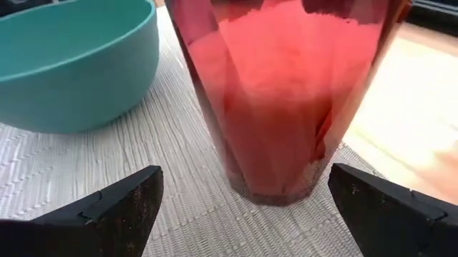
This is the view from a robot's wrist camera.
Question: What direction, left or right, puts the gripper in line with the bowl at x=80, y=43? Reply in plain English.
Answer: The bowl at x=80, y=43 is positioned to the gripper's left.

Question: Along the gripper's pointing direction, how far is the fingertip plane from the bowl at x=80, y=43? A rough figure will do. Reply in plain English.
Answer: The fingertips would draw level with the bowl at x=80, y=43 after a forward move of 15 cm.

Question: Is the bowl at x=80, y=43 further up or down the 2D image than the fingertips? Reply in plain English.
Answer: The bowl at x=80, y=43 is further up in the 2D image.

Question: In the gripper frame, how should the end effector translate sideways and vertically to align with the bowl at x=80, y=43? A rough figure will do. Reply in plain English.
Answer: To line the gripper up with the bowl at x=80, y=43 in its own frame, it should move 16 cm to the left and 6 cm up.

